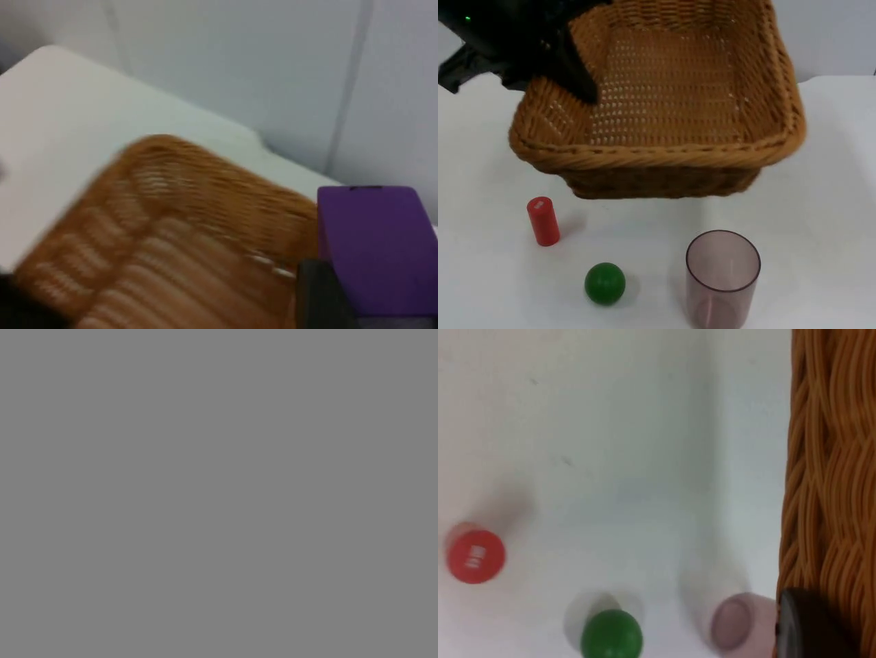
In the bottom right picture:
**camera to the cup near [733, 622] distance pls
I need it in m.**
The depth is 0.365 m.

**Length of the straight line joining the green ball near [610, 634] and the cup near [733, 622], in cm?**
Around 12.8 cm.

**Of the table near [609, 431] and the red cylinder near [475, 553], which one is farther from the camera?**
It's the table.

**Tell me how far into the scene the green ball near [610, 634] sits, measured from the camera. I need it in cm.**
That's 28.2 cm.

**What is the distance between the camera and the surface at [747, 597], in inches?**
The camera is 14.8 in from the surface at [747, 597].

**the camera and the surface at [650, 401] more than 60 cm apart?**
No

